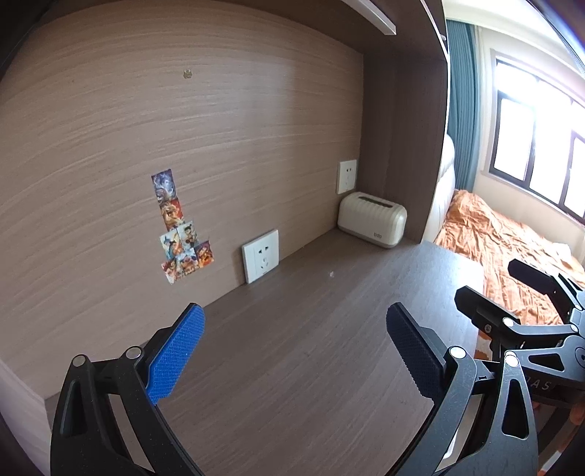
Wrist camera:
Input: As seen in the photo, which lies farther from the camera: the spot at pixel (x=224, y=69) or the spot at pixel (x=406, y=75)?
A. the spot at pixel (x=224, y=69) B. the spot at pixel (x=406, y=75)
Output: B
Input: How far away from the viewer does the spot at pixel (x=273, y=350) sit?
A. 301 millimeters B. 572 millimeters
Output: A
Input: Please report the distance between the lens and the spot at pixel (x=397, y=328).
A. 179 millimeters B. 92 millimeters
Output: B
